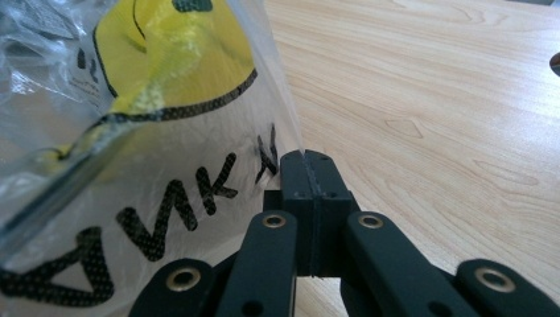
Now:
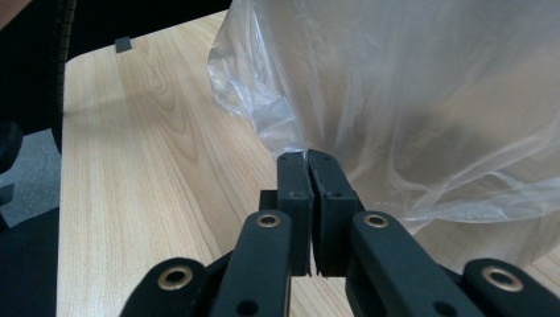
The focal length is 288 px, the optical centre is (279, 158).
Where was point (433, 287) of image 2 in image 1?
on the gripper
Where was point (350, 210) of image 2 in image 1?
on the gripper
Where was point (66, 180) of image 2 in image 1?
out of view
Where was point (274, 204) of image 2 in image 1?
on the gripper
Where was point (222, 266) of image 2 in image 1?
on the gripper
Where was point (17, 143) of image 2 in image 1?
out of view
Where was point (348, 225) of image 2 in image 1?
on the gripper
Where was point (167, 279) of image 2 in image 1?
on the gripper
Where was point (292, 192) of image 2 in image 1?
on the gripper
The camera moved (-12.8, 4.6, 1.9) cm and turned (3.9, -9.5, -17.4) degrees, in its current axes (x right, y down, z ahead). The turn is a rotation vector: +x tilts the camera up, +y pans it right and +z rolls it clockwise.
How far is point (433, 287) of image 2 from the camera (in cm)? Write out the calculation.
Match in image 1: it moves with the camera, so can't triangulate
Estimated depth: about 5.0 cm
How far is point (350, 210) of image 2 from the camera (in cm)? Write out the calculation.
Match in image 1: it moves with the camera, so can't triangulate
Estimated depth: about 7.8 cm
